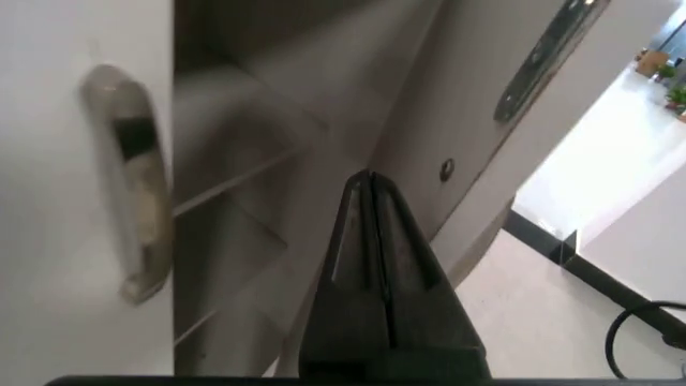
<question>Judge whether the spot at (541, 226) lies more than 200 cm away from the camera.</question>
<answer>no</answer>
